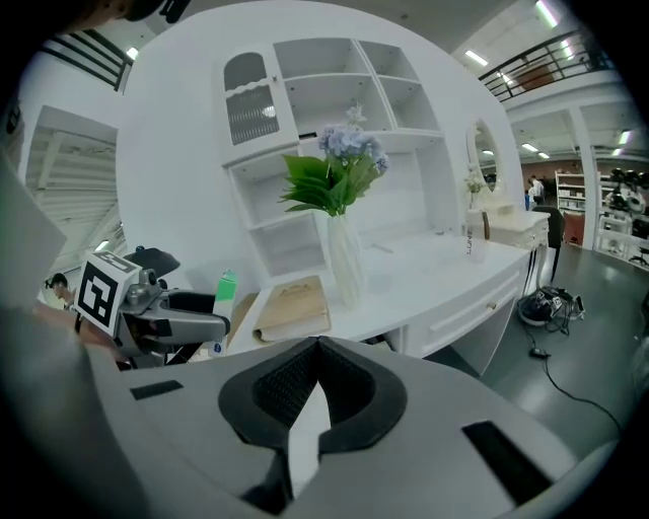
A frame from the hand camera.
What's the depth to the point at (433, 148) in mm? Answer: 597
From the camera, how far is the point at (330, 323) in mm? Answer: 302
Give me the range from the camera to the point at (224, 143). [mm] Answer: 428
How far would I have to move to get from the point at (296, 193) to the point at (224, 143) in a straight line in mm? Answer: 474
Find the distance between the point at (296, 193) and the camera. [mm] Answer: 260
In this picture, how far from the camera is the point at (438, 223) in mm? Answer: 750
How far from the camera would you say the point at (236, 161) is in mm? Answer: 458
